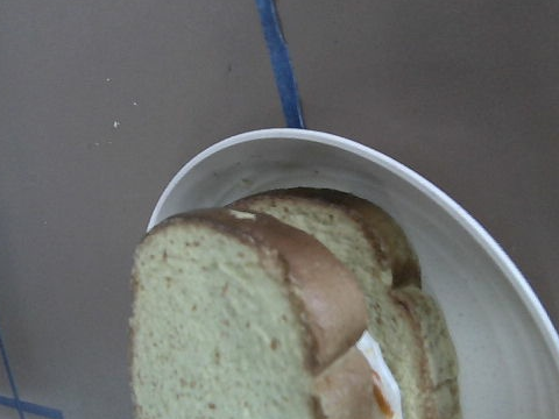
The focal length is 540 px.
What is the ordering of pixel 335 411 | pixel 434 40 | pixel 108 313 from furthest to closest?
pixel 108 313
pixel 434 40
pixel 335 411

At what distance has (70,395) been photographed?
0.42m

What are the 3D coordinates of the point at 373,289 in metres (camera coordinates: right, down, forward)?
(0.031, 0.027, 0.180)

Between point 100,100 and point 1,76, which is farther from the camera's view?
point 1,76

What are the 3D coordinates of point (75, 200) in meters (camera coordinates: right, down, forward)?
(-0.133, -0.006, 0.349)

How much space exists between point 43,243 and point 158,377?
265mm

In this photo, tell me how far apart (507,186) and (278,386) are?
9.5 centimetres

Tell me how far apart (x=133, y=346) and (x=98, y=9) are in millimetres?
196

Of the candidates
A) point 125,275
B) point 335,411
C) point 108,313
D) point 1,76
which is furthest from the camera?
point 1,76

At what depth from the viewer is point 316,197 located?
0.19 metres

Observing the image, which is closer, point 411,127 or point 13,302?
point 411,127

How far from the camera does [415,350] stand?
0.17 m

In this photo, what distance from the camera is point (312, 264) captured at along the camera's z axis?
137 millimetres

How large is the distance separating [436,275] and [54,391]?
0.37 m

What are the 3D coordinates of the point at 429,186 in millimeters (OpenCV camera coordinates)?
(50, -8, 180)

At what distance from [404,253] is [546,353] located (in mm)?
52

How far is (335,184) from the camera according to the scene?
199mm

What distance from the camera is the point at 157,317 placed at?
16.5cm

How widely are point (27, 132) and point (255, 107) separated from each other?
0.22 m

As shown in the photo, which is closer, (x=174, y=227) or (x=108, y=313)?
(x=174, y=227)

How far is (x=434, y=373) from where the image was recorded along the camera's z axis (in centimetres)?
17.6

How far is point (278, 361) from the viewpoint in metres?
0.13

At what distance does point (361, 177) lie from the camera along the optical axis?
0.630ft
